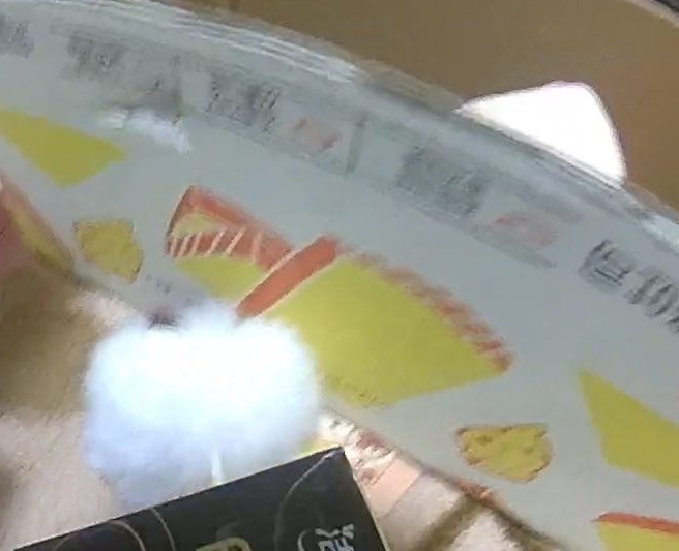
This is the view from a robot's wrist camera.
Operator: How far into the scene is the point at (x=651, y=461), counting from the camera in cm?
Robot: 13.2
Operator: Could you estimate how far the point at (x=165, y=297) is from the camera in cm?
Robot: 18.8
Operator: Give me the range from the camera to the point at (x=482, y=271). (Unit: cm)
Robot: 12.4
